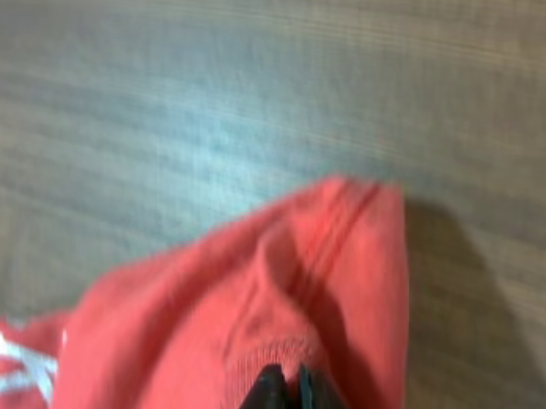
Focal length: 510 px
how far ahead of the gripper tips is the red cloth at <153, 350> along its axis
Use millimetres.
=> I'd say 57 mm.
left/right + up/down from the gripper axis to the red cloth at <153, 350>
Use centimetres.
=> It's 4.8 cm to the left and 4.0 cm down in the gripper's frame.
